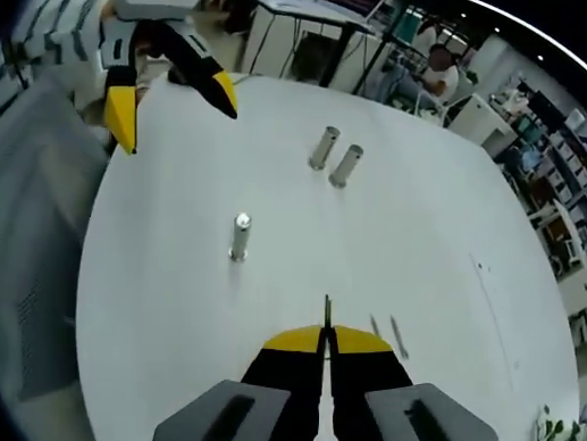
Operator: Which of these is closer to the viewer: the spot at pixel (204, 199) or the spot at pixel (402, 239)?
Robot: Closer: the spot at pixel (204, 199)
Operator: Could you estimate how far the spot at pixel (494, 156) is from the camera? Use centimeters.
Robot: Maybe 270 cm.
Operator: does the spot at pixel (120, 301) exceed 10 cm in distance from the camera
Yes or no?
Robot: Yes.
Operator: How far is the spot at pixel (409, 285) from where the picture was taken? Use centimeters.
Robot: 27 cm or so.
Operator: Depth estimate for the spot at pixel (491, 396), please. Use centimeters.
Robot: Around 19 cm.
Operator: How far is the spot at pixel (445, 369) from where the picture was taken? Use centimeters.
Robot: Looks like 21 cm.
